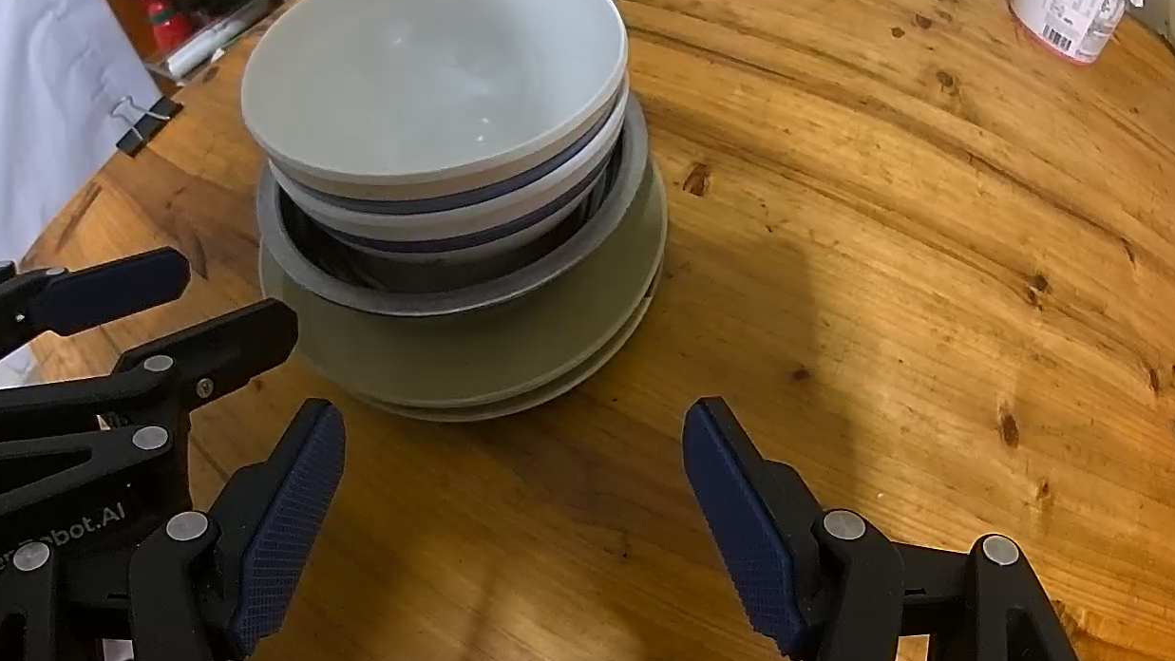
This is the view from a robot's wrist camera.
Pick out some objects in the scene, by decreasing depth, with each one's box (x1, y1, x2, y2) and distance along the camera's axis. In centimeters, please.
1. beige plate: [260, 163, 667, 411]; 17.1 cm
2. gray metal bowl: [257, 93, 649, 317]; 16.4 cm
3. white bowl: [273, 85, 627, 251]; 13.8 cm

